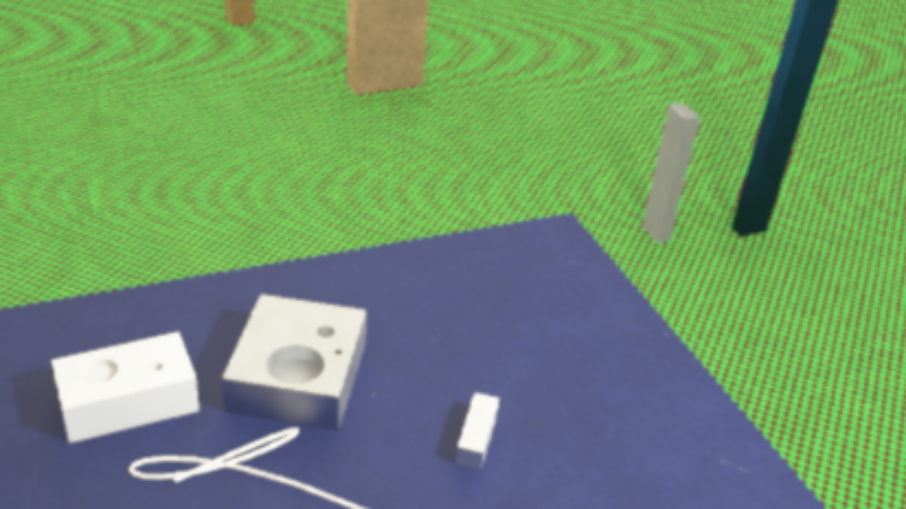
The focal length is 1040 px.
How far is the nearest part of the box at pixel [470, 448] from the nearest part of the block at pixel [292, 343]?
approximately 10.0 centimeters
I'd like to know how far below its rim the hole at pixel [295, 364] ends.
approximately 1.6 centimeters
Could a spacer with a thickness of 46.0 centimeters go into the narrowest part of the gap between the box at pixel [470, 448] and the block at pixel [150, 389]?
no
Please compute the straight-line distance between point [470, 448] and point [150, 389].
approximately 26.0 centimeters
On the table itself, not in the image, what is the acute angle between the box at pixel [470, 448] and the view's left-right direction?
approximately 77°
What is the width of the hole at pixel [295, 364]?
approximately 4.9 centimeters
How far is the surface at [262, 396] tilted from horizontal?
approximately 89°
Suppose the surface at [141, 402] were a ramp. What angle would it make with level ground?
approximately 89°
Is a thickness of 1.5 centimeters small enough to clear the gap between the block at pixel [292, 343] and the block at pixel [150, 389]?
yes
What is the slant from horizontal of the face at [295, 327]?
approximately 0°
